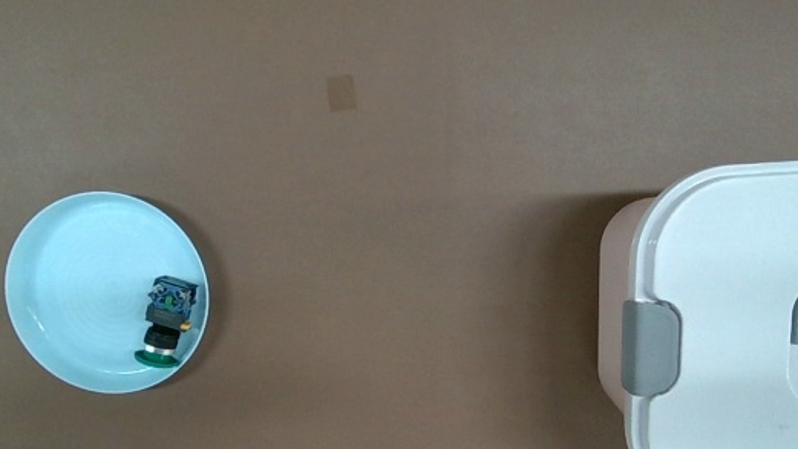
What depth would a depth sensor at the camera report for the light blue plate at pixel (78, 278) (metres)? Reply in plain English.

Around 0.551 metres.

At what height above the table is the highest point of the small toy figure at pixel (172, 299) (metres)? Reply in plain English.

Its top is 0.035 metres up.

